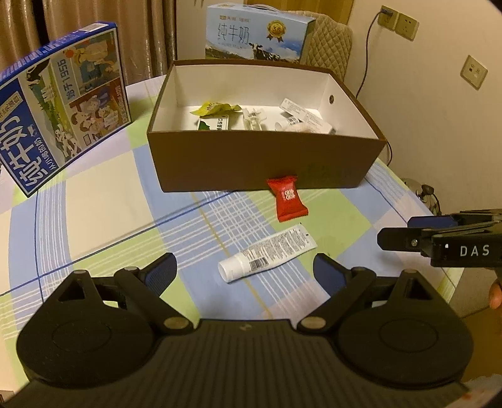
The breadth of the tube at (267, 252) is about 1.6 inches.
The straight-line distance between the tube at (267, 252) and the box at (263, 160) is 4.8 inches.
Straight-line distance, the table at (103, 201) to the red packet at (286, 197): 11.4 inches.
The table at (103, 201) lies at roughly 12.9 inches from the camera.
